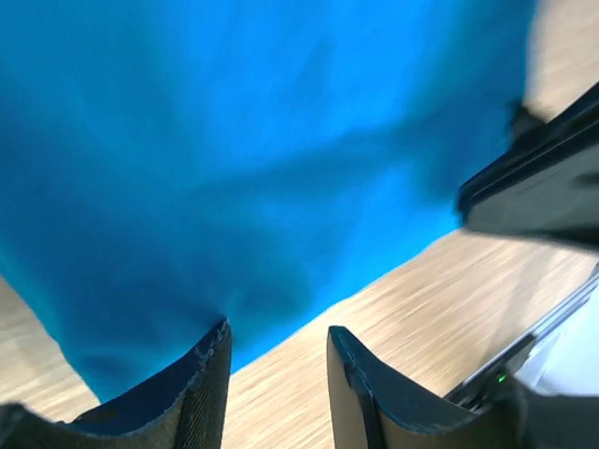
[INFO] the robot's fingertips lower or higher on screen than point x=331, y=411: higher
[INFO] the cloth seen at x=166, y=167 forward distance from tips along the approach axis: 2.7 cm
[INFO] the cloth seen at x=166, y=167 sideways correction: left: 3.3 cm
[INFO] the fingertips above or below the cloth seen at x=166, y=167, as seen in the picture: below
